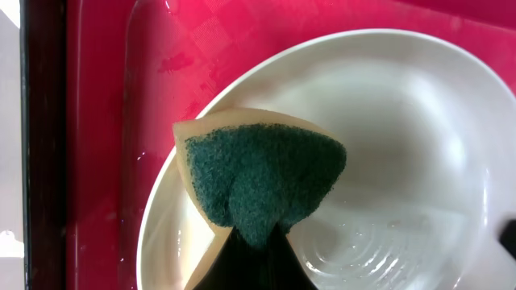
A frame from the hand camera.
Prompt: Does hugging the left side of the frame give more or less clearance from the red tray located at column 174, row 45 than hugging the right side? Format: JSON
Response: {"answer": "less"}

Prompt: Suppose two grippers wait at opposite side edges of the image. Which one, right or left, has the shorter reach to the red tray located at column 174, row 45? Format: JSON
Response: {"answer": "left"}

